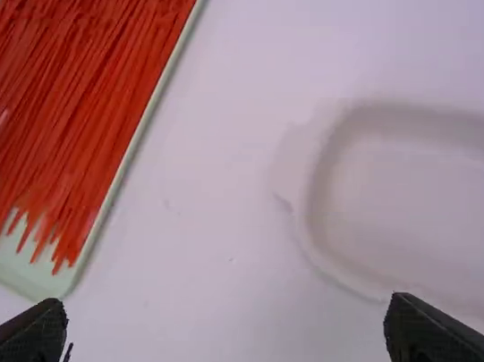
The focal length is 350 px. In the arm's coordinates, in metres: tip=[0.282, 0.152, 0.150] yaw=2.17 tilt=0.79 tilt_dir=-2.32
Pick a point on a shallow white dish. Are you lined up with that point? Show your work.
Shallow white dish: at (420, 210)
Where the gripper would land if lowered straight down: (282, 306)
Gap right in the picture: about 0.109 m
Gap up in the picture: about 0.068 m
Picture right, in the arm's axes = (cos(yaw), sin(yaw)) = (cos(2.17), sin(2.17)) = (-0.564, 0.826)
Picture up, in the arm's axes = (-sin(yaw), cos(yaw)) = (-0.826, -0.564)
Move = gap right * picture right + gap up * picture up = 0.109 * (-0.564, 0.826) + 0.068 * (-0.826, -0.564) = (-0.118, 0.052) m
New position = tip + move = (0.282, 0.152) + (-0.118, 0.052) = (0.164, 0.204) m
Distance to move = sqrt((-0.118)^2 + 0.052^2) = 0.129 m
Lined up (within 0.02 m)? 0.129 >= 0.02, so no
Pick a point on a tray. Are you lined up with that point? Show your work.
Tray: at (28, 277)
Where the gripper would land if lowered straight down: (282, 306)
Gap right in the picture: about -0.230 m
Gap up in the picture: about 0.026 m
Picture right, in the arm's axes = (cos(yaw), sin(yaw)) = (cos(2.17), sin(2.17)) = (-0.564, 0.826)
Picture up, in the arm's axes = (-sin(yaw), cos(yaw)) = (-0.826, -0.564)
Move = gap right * picture right + gap up * picture up = -0.230 * (-0.564, 0.826) + 0.026 * (-0.826, -0.564) = (0.108, -0.205) m
New position = tip + move = (0.282, 0.152) + (0.108, -0.205) = (0.390, -0.053) m
Distance to move = sqrt(0.108^2 + (-0.205)^2) = 0.232 m
Lined up (within 0.02 m)? 0.232 >= 0.02, so no
